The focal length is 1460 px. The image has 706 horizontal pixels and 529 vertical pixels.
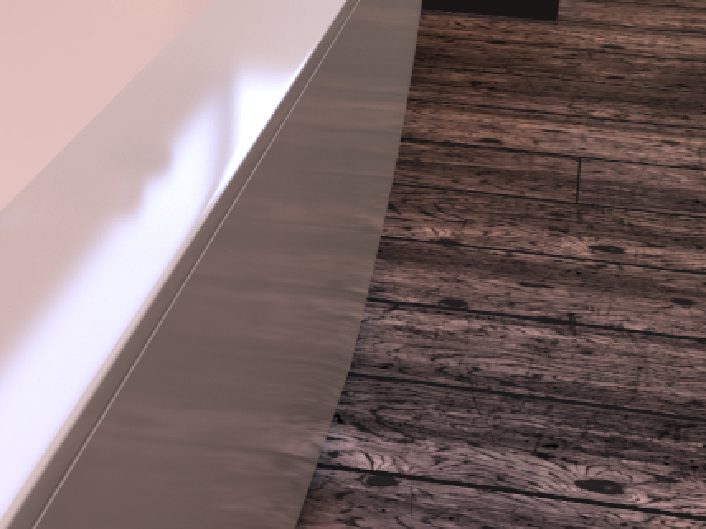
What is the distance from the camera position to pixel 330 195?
111 cm

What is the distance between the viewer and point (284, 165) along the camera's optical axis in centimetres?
88

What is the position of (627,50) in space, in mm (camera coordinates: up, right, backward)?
(464, 594, -3149)

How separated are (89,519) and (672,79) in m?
2.57

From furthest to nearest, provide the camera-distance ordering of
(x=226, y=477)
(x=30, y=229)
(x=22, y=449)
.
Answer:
(x=226, y=477) → (x=30, y=229) → (x=22, y=449)

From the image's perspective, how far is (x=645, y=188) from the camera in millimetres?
2458

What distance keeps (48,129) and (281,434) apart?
61 cm

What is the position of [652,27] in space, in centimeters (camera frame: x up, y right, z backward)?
(54, 68, -332)

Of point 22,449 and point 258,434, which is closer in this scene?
point 22,449

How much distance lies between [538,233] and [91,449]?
1.77m

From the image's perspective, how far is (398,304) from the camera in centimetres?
205

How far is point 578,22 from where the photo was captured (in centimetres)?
332

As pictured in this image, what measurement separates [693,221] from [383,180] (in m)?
0.97

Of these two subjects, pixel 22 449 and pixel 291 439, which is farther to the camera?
pixel 291 439

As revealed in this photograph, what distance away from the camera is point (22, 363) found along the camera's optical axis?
57 cm

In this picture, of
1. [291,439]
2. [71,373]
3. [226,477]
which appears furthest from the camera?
[291,439]

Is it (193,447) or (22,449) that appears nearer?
(22,449)

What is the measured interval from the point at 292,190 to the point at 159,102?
0.13 meters

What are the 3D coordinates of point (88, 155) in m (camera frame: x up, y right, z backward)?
(0.06, -0.14, -0.76)

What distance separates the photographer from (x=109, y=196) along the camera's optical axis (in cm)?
71

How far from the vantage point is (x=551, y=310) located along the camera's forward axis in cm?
205

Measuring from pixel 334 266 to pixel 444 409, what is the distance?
63 centimetres

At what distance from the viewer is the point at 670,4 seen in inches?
138
